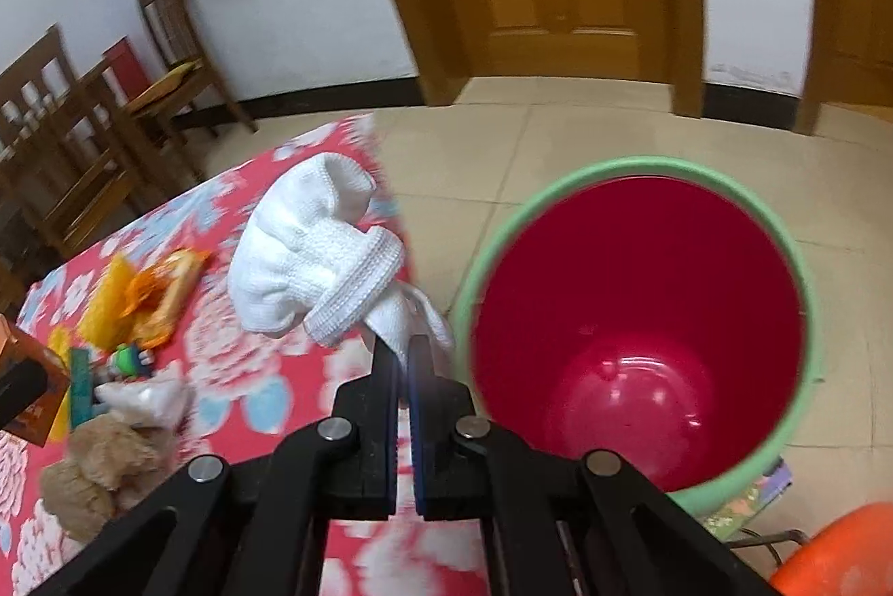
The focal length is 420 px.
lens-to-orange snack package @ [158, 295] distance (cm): 29.4
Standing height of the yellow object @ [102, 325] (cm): 6.1
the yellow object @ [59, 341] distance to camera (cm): 23.7
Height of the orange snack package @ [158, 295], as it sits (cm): 4.3
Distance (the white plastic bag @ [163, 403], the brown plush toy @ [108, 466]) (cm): 5.8
